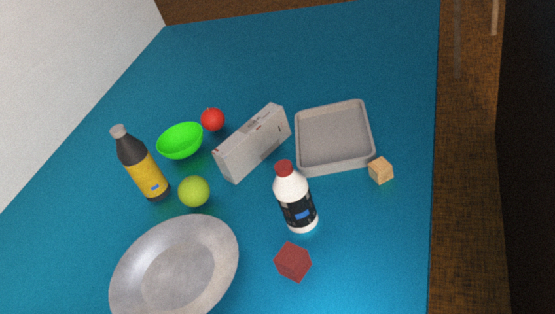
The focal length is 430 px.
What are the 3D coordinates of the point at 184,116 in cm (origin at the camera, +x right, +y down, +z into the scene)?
(-25.5, -11.2, 118.8)

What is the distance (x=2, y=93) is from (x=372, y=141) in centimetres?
91.7

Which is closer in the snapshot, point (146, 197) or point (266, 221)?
point (266, 221)

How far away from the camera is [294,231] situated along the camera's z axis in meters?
0.797

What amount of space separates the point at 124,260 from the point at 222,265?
0.660 feet

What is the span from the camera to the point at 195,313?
0.711 meters

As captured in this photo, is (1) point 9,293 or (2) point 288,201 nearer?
(2) point 288,201

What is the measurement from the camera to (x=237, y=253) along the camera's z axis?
76.7cm

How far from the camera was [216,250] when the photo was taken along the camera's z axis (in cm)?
80.7

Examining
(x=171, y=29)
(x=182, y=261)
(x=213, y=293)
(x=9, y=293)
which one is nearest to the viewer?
(x=213, y=293)

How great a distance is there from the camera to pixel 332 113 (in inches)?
40.09

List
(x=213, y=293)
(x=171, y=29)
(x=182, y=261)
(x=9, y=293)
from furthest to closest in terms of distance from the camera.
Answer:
(x=171, y=29) → (x=9, y=293) → (x=182, y=261) → (x=213, y=293)

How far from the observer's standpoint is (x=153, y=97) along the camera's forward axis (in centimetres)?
131.1

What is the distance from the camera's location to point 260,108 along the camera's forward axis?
111.5cm

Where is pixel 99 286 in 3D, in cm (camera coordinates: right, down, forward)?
(-33.9, 24.8, 82.8)

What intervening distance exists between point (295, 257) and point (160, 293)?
259 millimetres

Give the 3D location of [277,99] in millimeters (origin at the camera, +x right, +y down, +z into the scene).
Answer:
(-1, -150, 1128)

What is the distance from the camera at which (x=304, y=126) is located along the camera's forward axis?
1010 millimetres

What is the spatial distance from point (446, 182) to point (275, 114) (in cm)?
87.6

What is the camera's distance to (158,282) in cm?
79.2

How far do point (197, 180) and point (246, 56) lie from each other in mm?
583

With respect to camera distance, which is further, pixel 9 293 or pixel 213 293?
pixel 9 293

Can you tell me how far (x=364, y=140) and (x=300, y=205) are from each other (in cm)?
25.8
